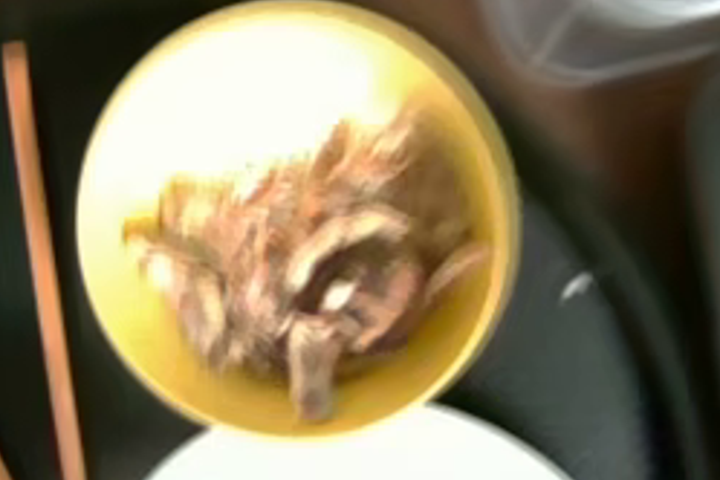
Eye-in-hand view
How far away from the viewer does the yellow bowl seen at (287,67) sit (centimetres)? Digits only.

26.2

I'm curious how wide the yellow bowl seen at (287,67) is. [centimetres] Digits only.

12.3

